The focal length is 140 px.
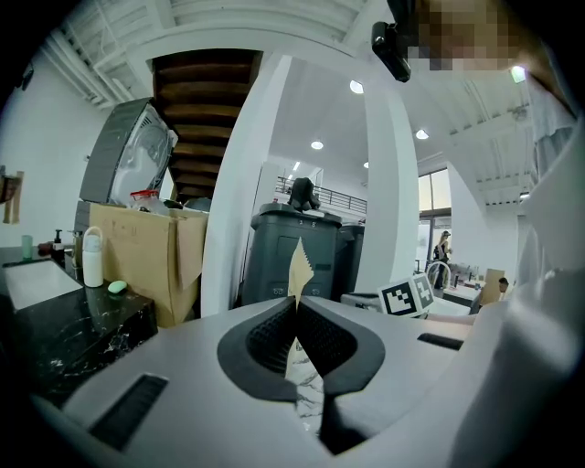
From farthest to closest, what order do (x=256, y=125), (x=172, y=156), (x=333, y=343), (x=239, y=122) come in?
(x=172, y=156), (x=256, y=125), (x=239, y=122), (x=333, y=343)

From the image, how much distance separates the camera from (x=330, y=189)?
675.3 centimetres

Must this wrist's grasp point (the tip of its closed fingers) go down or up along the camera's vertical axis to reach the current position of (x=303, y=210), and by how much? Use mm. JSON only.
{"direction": "up", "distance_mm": 152}

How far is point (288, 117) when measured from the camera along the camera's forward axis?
453.1 centimetres

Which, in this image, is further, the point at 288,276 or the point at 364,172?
the point at 364,172

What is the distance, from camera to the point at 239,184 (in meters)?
0.662

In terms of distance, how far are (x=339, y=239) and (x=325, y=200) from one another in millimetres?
5816

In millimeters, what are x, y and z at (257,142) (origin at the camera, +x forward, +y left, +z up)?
(910, 269, 651)

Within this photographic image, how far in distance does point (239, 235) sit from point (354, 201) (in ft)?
23.282

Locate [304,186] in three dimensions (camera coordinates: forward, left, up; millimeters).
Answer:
(816, -69, 265)

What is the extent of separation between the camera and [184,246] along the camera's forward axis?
0.408m

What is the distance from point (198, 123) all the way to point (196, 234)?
1.802 metres

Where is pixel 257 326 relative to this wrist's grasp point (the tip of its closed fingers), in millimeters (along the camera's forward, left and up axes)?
(-44, 28, -1)

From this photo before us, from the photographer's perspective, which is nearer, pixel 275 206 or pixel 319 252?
pixel 275 206

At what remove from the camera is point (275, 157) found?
251.20 inches

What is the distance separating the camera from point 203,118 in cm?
123.3

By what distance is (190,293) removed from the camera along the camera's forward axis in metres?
0.521

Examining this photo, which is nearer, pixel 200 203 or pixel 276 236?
pixel 276 236

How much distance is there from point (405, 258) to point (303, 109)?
18.855 ft

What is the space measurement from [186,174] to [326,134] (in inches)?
217.04

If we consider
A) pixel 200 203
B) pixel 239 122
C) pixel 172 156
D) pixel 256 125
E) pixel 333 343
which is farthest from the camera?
pixel 172 156

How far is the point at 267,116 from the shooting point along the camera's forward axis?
3.401ft

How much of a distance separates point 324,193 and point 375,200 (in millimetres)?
6289

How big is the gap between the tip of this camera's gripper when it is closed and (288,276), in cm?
67.6

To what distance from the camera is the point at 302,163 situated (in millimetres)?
6497

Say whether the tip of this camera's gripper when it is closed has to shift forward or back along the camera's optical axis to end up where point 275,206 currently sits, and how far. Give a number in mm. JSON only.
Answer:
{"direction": "forward", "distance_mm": 604}

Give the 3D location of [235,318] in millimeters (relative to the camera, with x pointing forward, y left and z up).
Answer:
(69, 34, -53)
